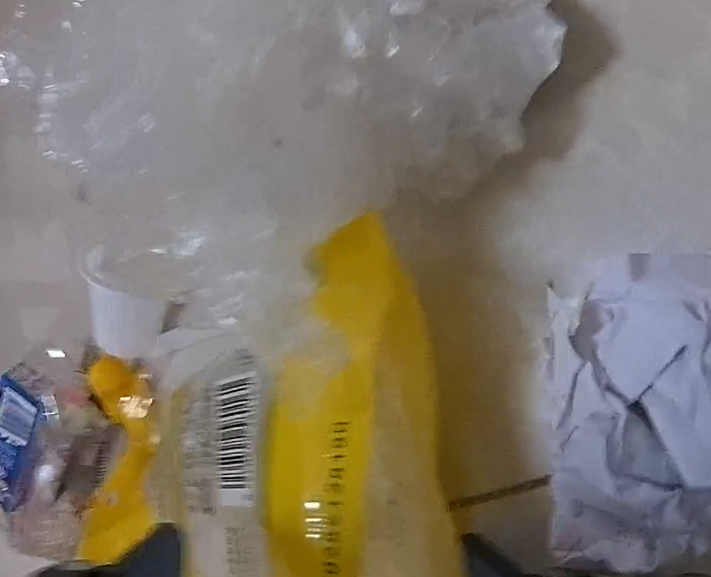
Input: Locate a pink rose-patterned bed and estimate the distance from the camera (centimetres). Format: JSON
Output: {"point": null, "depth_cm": null}
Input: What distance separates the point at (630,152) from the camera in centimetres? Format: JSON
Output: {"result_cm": 13.4}
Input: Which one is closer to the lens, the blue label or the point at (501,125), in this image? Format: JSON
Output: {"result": "point at (501,125)"}
